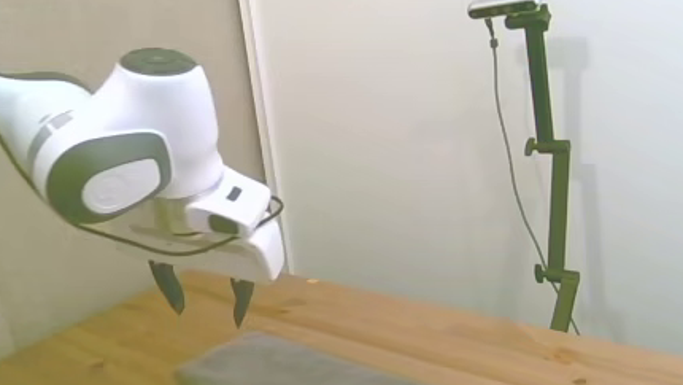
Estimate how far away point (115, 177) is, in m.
0.522
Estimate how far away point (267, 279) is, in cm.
65.9
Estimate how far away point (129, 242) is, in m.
0.701
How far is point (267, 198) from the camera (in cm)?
64.3
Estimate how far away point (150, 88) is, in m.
0.531
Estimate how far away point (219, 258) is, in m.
0.666
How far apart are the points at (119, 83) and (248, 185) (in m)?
0.174
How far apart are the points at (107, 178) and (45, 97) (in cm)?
11.4
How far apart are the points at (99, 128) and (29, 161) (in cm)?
7.0
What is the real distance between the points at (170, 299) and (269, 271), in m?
0.170
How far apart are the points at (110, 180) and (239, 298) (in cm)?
24.5
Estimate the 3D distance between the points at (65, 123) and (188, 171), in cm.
11.8
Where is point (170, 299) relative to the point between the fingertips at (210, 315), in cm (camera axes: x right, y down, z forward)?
-4.6, -2.2, -1.2
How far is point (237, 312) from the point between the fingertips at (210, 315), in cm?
5.7
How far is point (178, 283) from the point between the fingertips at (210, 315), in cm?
5.7
